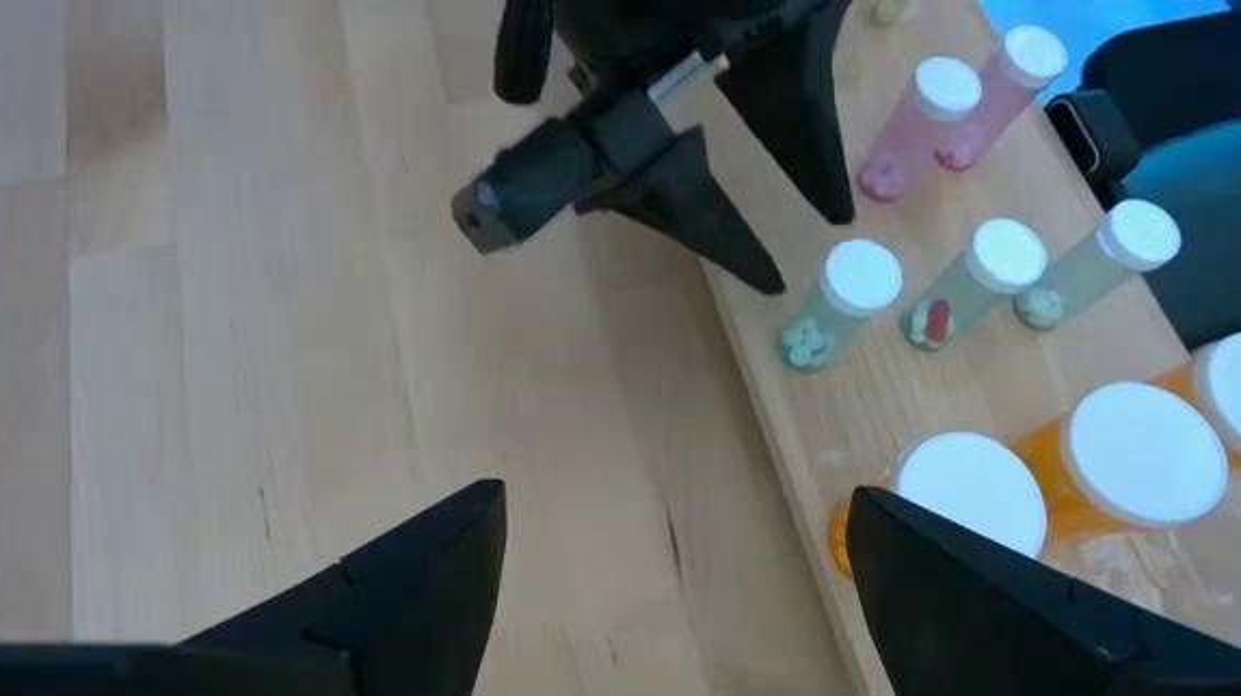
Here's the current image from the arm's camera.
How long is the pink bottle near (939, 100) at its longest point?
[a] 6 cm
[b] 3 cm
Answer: a
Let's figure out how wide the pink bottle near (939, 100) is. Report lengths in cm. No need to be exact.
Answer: 2 cm.
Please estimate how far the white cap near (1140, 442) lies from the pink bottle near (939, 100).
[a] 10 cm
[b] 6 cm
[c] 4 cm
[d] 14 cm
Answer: d
